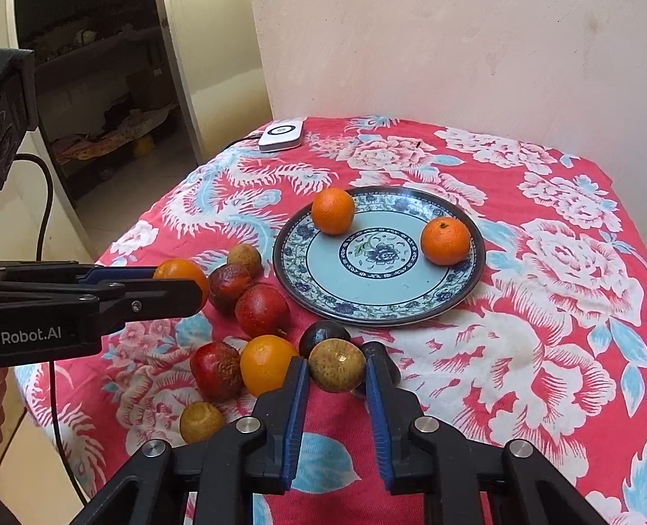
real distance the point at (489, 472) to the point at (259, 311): 14 centimetres
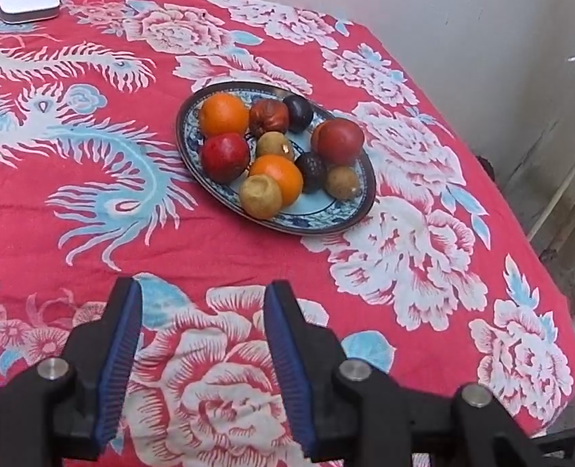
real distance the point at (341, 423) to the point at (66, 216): 18 centimetres
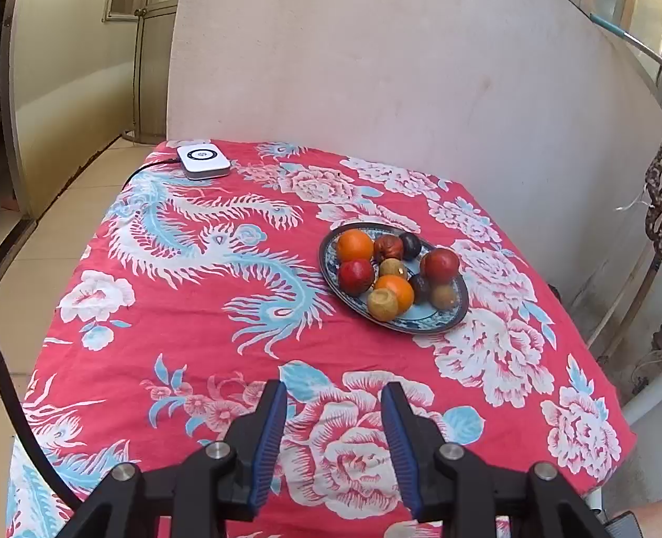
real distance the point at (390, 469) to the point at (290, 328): 12 centimetres
